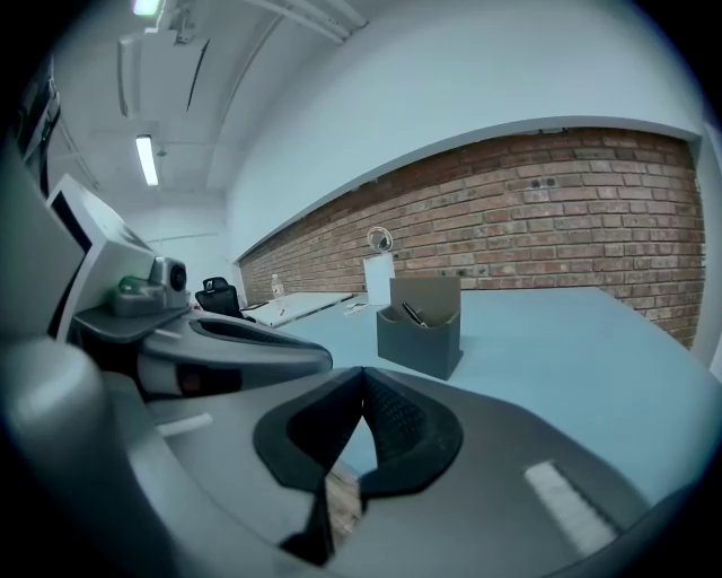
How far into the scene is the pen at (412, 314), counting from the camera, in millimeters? around 295 mm
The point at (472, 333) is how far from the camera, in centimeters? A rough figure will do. around 36 cm
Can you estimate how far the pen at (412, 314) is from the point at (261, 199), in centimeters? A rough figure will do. around 202 cm
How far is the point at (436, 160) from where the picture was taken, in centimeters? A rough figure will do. around 66 cm
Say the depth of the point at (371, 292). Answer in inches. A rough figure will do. around 30 in
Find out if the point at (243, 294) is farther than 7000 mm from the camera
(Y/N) N
